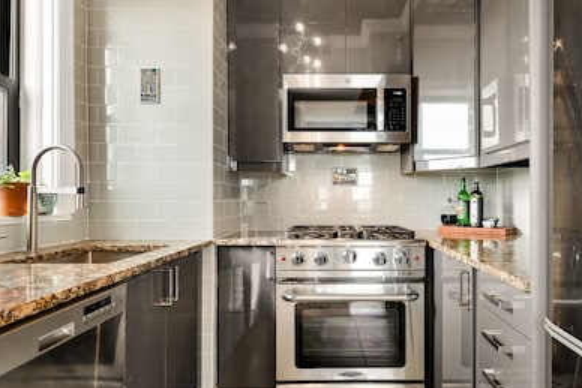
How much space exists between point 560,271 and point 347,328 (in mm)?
1595

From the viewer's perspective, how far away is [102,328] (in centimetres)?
156

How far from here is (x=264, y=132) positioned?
306 centimetres

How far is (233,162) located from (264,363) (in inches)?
47.3

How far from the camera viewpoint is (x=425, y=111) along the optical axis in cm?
283

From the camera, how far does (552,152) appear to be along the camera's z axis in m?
1.29

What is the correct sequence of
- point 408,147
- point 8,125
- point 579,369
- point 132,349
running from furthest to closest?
point 408,147
point 8,125
point 132,349
point 579,369

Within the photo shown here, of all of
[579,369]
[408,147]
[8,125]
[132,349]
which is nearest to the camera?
[579,369]

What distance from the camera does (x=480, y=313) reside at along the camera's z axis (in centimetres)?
188

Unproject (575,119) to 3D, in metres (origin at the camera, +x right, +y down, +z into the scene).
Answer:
(0.68, -0.18, 1.12)

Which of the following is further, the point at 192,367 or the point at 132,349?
the point at 192,367

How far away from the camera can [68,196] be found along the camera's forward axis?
8.56 feet

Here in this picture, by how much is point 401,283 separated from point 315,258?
482 millimetres

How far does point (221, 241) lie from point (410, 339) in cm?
116

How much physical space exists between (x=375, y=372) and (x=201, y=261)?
1.12 metres

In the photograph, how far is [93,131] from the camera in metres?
2.81

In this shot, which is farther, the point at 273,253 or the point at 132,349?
the point at 273,253

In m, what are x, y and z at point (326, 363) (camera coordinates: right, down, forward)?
(0.20, 0.92, 2.70)

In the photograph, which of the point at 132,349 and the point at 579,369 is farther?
the point at 132,349

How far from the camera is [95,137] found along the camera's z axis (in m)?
2.81

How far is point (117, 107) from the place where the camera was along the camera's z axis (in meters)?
2.80

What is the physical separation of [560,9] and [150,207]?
224 cm

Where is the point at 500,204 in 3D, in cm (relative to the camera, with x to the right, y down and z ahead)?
(122, 6, 277)
